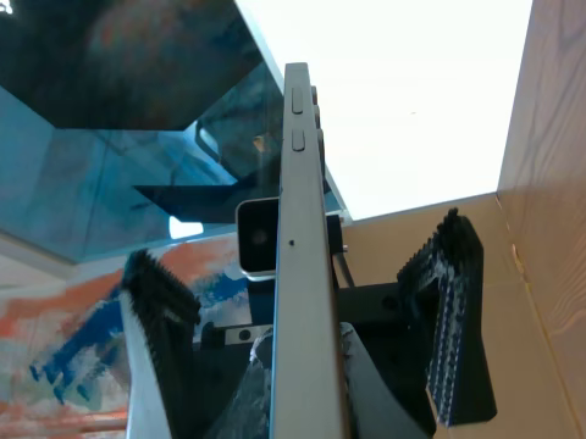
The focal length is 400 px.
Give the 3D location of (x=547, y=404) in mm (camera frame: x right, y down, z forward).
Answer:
(472, 343, 724)

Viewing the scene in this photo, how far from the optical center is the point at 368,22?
52.9cm

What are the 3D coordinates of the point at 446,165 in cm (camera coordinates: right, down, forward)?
(31.4, -11.2, 80.8)

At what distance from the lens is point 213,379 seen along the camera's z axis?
17.9 centimetres

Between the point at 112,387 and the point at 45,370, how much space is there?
0.239 meters

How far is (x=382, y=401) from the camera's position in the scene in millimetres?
63

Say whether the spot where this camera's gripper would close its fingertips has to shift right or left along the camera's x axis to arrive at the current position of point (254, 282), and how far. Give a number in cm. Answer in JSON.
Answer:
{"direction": "left", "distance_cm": 2.2}

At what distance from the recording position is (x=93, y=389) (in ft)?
3.368

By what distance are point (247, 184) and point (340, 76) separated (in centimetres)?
37.6

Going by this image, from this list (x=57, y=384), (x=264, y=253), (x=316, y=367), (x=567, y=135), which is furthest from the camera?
(x=57, y=384)

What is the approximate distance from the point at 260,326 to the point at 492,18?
544 millimetres

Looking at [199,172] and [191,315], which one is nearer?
[191,315]

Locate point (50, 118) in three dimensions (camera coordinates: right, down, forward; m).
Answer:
(-0.446, -0.186, 0.727)

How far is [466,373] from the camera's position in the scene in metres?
0.125

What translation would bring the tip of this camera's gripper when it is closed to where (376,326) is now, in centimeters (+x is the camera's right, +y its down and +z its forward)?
(3.7, 1.4, 8.5)

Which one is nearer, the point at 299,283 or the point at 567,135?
the point at 299,283

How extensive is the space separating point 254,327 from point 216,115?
0.593 m

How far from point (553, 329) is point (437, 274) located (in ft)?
2.392

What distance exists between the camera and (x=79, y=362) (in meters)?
1.070

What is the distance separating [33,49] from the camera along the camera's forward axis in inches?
23.69

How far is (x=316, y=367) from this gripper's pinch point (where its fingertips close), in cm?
2.7

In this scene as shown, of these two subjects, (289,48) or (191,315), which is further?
(289,48)

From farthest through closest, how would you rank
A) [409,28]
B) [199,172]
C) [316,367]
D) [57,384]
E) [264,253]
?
[57,384], [199,172], [409,28], [264,253], [316,367]

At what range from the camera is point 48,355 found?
1108mm

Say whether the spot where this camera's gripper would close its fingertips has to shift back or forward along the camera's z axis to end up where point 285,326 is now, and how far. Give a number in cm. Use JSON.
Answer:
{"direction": "back", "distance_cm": 1.9}

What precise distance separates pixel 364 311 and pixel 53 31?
0.639 m

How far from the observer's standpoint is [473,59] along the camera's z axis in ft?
1.913
